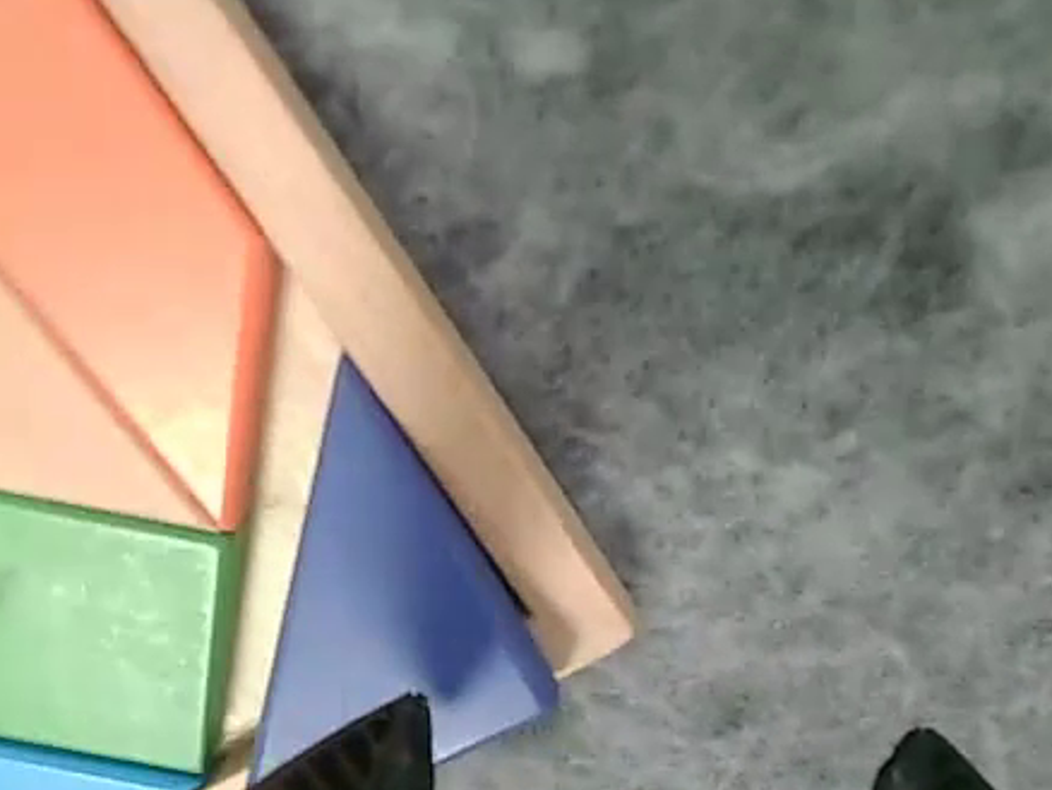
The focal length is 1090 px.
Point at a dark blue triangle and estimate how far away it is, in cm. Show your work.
Position in the image: (387, 601)
Endpoints: (293, 568), (528, 620)
Size in the image = √((528 − 293)² + (620 − 568)²) = 241 px
Real size ≈ 3.0 cm
Distance = focal length × real size ÷ size in the image = 1090 × 3.0 ÷ 241 = 13.6 cm
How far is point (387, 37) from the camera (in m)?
0.115
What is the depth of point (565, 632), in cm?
14.2
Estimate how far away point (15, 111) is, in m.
0.113
